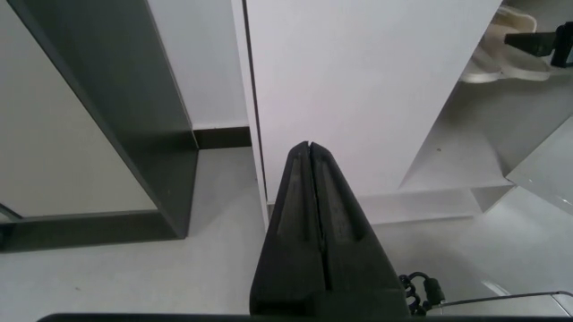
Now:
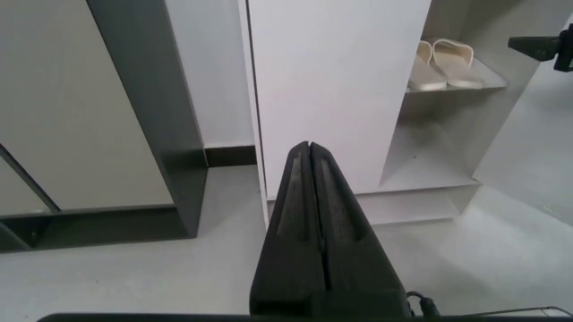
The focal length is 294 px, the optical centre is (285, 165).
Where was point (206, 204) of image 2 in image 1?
[197, 195]
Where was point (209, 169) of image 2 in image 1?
[201, 151]
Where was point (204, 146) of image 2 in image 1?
[193, 127]
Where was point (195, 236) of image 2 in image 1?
[185, 235]
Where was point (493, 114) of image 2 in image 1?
[551, 110]
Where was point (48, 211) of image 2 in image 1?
[8, 219]
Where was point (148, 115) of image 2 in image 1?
[112, 114]
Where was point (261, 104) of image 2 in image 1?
[261, 104]
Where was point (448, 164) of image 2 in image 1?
[478, 159]
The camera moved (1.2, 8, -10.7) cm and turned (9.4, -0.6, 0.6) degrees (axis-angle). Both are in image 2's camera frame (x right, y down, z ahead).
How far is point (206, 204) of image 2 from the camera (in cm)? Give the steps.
Match in image 1: (197, 195)
Lens distortion: small
Corrected for the turn = (197, 195) rotated by (-9.4, 0.6, -0.6) degrees = (198, 246)
Parallax in y = 246 - 204 = 42 px
Pixels from centre = 246 - 165 = 81 px
Depth = (focal length * move down - pixels from centre * move ahead) / parallax = (294 * 8 - 81 * (-10.7)) / 42 = (2352 - (-866.7)) / 42 = 3218.7 / 42 = 76.6 cm
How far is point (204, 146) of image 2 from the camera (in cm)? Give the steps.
Match in image 1: (193, 127)
Lens distortion: small
Corrected for the turn = (193, 127) rotated by (-9.4, 0.6, -0.6) degrees = (197, 176)
Parallax in y = 176 - 146 = 30 px
Pixels from centre = 176 - 165 = 11 px
Depth = (focal length * move down - pixels from centre * move ahead) / parallax = (294 * 8 - 11 * (-10.7)) / 30 = (2352 - (-117.7)) / 30 = 2469.7 / 30 = 82.3 cm
